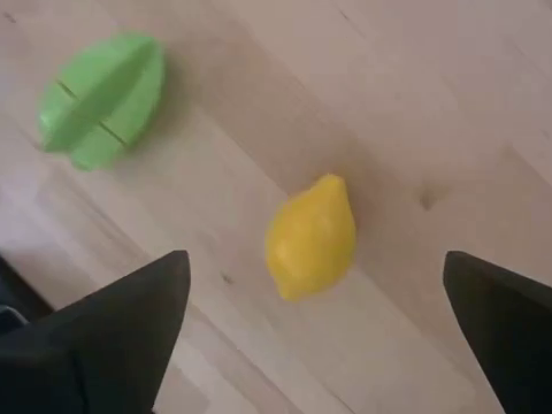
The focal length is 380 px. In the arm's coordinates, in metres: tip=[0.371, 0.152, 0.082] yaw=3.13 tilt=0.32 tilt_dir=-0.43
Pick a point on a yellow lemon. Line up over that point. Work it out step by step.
Yellow lemon: pixel (311, 234)
Going straight down, the gripper lands at: (364, 204)
Offset right in the image ≈ -0.019 m
Offset up in the image ≈ -0.006 m
Image right, in the arm's axes = (cos(yaw), sin(yaw)) = (cos(3.13), sin(3.13)) = (-1.000, 0.012)
Image up, in the arm's axes = (-sin(yaw), cos(yaw)) = (-0.012, -1.000)
Move = offset right × image right + offset up × image up = -0.019 × (-1.000, 0.012) + (-0.006) × (-0.012, -1.000) = (0.019, 0.006) m
Target = tip + move = (0.371, 0.152) + (0.019, 0.006) = (0.390, 0.158) m
Distance to move = √(0.019² + 0.006²) = 0.01992 m
Already lined up (within 0.02 m)? 0.01992 < 0.02, so yes
